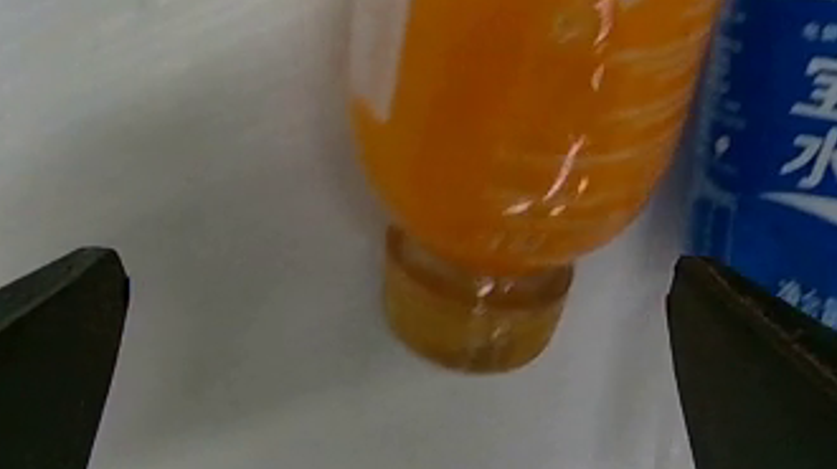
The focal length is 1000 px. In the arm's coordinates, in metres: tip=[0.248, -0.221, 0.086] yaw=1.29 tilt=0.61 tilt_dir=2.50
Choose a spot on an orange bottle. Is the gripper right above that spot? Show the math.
Orange bottle: pixel (549, 54)
Going straight down, the gripper lands at: (324, 137)
Gap right in the picture ≈ 0.027 m
Gap up in the picture ≈ 0.031 m
Picture right, in the arm's axes = (cos(yaw), sin(yaw)) = (cos(1.29), sin(1.29)) = (0.277, 0.961)
Picture up, in the arm's axes = (-sin(yaw), cos(yaw)) = (-0.961, 0.277)
Move = gap right × picture right + gap up × picture up = 0.027 × (0.277, 0.961) + 0.031 × (-0.961, 0.277) = (-0.022, 0.035) m
Target = tip + move = (0.248, -0.221) + (-0.022, 0.035) = (0.226, -0.186) m
Length of the move = √((-0.022)² + 0.035²) = 0.041 m
Lined up (within 0.02 m)? 0.041 ≥ 0.02, so no
